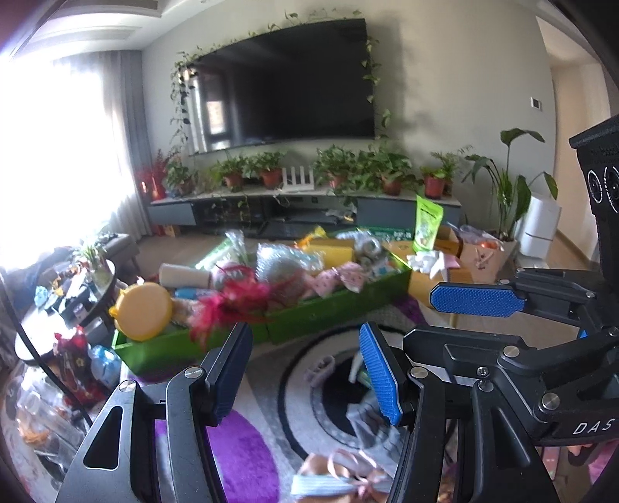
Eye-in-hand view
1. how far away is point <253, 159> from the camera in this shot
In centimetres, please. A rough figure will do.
Its depth is about 155 centimetres.
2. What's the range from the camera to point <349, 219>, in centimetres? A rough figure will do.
Point <349, 219> sits about 160 centimetres away.
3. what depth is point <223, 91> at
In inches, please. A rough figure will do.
Roughly 56 inches.
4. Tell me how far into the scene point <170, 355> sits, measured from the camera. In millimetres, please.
It's 314 millimetres away.
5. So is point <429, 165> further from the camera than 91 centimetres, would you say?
Yes.
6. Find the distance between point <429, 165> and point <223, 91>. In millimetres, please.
That's roughly 1637 millimetres.
